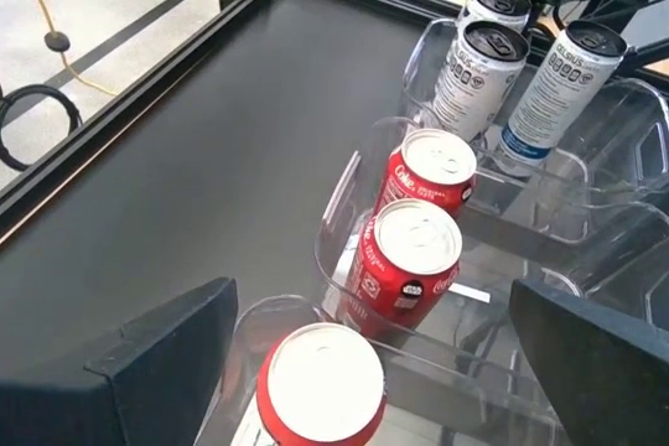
[request] If a cursor that belongs on the silver can at (584, 57) sat on the red coca-cola can at (432, 165) instead, which way would it be off, right or left?
[reply] left
[request] Suppose the photo is turned upside down. Does the silver can at (584, 57) end up nearer the bottom than the red coca-cola can at (432, 165)?
[reply] yes
[request] Turning the camera which way, right or left, would fail to move the silver can at (584, 57) toward the centre of the frame?
[reply] left
